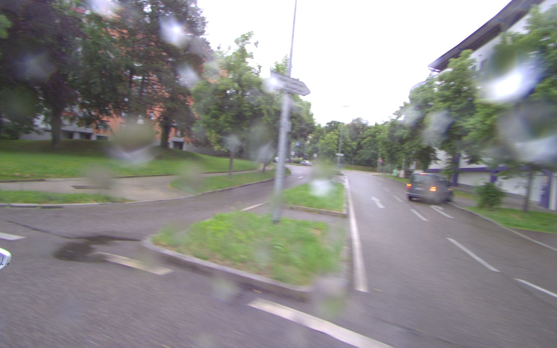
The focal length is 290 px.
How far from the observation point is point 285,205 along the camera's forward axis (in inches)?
454

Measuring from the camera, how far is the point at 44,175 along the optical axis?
12.6 meters

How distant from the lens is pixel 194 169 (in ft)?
82.7

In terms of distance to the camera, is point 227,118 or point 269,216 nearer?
point 269,216

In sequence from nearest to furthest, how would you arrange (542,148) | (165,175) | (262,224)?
(262,224) → (542,148) → (165,175)

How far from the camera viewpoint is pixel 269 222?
681 cm

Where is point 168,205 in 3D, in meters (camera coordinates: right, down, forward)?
(-4.07, 0.83, 10.43)

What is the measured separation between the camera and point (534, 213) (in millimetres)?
15866

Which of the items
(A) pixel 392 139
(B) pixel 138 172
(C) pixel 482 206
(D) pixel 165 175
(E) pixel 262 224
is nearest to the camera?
(E) pixel 262 224

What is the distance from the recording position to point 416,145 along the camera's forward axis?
32901 mm

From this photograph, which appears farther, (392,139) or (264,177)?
(392,139)

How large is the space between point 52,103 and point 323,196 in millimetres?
24516

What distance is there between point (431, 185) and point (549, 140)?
233 inches

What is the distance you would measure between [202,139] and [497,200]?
28409mm

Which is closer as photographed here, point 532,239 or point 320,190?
point 532,239

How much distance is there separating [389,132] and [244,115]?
2693 cm

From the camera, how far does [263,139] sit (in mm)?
25798

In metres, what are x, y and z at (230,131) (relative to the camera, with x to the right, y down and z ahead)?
(-3.24, -3.15, 18.69)

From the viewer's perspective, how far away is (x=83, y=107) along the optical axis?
2994 cm

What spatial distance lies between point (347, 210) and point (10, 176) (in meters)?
13.7

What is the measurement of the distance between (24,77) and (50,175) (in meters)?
11.0

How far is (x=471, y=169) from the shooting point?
3376 centimetres

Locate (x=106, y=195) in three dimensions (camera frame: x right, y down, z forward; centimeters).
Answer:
(-623, 48, 1030)
